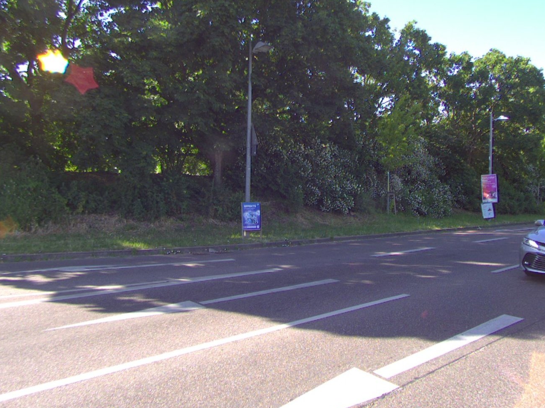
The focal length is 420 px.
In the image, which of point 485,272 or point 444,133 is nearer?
point 485,272

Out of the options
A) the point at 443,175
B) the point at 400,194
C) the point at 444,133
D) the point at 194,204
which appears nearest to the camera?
the point at 194,204

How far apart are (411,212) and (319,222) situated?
25.2 ft

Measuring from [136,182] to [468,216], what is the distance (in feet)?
65.3

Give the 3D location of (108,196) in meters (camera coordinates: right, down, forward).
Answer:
(-5.58, -0.26, 13.98)

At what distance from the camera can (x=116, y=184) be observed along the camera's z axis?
16093mm

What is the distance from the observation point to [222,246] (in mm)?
12068

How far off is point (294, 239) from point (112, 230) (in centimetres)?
579

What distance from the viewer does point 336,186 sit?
2025 cm

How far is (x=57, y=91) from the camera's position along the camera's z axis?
445 inches

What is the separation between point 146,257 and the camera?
1020 cm

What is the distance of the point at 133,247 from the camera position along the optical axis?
425 inches

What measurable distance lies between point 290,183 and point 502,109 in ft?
58.4

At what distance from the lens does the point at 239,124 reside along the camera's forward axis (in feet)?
47.3

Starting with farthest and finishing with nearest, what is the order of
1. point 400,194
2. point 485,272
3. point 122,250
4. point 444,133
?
1. point 444,133
2. point 400,194
3. point 122,250
4. point 485,272

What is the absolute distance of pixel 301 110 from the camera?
14.7m

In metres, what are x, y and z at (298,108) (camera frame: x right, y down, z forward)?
(0.94, -3.33, 15.04)

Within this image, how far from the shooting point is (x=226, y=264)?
9219 millimetres

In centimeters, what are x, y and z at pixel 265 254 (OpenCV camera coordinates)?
(-20, 128, 1101)

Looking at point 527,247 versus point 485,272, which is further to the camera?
point 485,272

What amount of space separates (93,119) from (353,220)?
42.1 ft

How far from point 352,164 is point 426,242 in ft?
29.9

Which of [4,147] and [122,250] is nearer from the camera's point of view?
[122,250]
